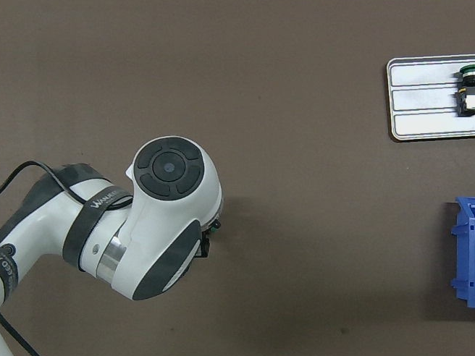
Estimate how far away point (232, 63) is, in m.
0.880
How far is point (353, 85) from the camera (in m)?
0.876
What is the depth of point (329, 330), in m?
0.839
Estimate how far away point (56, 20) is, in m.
0.880
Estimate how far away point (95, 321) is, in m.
0.840
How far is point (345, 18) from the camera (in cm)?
88.4
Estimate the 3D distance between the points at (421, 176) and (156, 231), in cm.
53.7
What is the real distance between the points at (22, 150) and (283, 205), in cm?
45.9
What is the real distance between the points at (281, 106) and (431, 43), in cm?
29.2
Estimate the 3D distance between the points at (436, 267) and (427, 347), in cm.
13.7
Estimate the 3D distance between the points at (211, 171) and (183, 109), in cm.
40.0
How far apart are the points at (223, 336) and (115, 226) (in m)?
0.397
